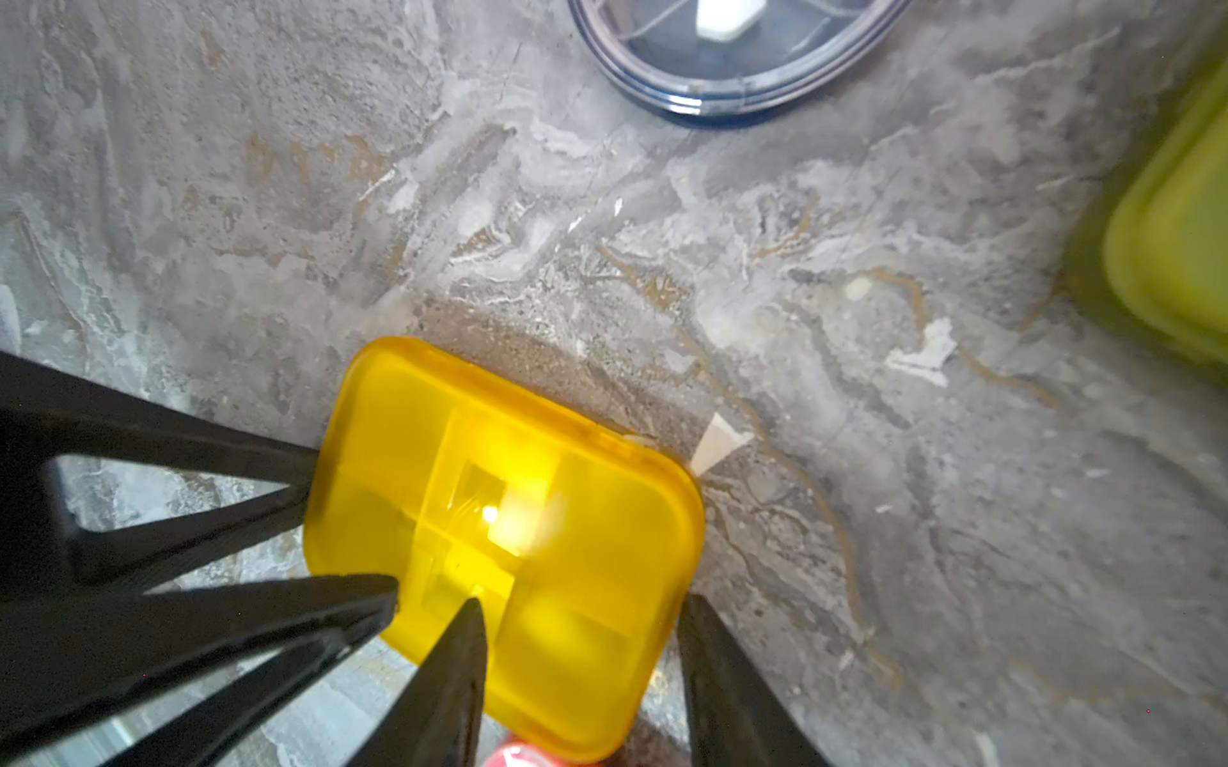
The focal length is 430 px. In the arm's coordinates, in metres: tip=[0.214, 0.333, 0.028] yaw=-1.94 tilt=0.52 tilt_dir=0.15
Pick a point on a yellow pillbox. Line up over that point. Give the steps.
Yellow pillbox: at (532, 506)
Where the gripper would land: (594, 619)
Offset right in the picture ≈ -0.015 m
Offset up in the picture ≈ 0.023 m
Picture right, in the arm's axes = (cos(yaw), sin(yaw)) = (cos(-1.94), sin(-1.94)) = (-0.361, -0.933)
Picture up, in the arm's axes = (-sin(yaw), cos(yaw)) = (0.933, -0.361)
Move = offset right × picture right + offset up × picture up = -0.015 × (-0.361, -0.933) + 0.023 × (0.933, -0.361) = (0.027, 0.006) m
Target = tip + move = (0.214, 0.333) + (0.027, 0.006) = (0.241, 0.339) m
Length of the move = √(0.027² + 0.006²) = 0.028 m
Lined up to begin with (within 0.02 m)? 0.028 ≥ 0.02, so no
